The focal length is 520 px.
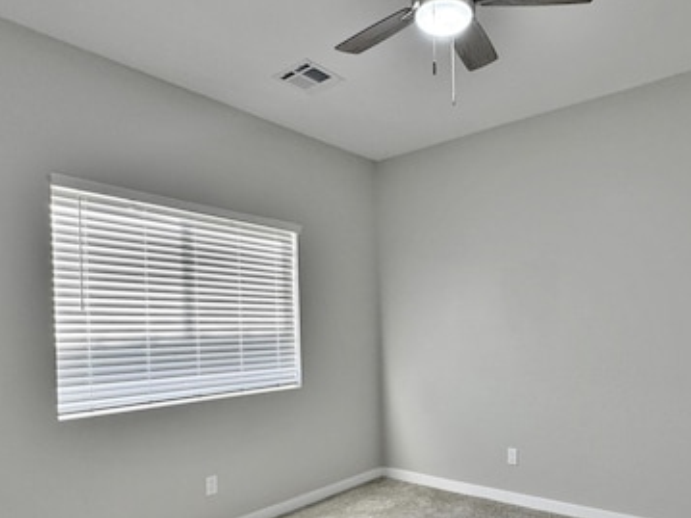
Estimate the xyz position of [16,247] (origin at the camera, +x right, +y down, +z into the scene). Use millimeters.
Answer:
(-1512, -24, 2735)

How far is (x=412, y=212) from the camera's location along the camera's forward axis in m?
4.33

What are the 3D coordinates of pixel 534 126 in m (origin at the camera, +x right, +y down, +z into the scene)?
(1.32, -0.90, 3.65)

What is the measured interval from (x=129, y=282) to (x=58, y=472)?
1.03 metres

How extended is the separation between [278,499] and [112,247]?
195cm

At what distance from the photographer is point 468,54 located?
2392mm

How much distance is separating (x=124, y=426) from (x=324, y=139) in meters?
2.44

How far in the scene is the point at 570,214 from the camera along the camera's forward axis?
3.39m

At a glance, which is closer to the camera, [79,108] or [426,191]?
[79,108]

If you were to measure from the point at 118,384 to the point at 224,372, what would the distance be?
0.67 metres

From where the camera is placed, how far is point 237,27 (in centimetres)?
282

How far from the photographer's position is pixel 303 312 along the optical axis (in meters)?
3.97

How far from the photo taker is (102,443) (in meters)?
2.87

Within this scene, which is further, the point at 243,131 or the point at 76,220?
the point at 243,131

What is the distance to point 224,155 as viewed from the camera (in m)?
3.63

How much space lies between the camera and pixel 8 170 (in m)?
2.76

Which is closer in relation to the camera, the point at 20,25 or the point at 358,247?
the point at 20,25

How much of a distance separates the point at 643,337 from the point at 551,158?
4.42 ft

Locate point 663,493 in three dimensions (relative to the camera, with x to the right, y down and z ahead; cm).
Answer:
(193, 142, 278)

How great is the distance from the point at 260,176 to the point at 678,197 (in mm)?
2664

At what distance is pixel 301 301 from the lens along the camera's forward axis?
3.97 metres

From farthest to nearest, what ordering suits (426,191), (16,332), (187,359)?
(426,191), (187,359), (16,332)

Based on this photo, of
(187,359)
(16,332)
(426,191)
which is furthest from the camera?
(426,191)
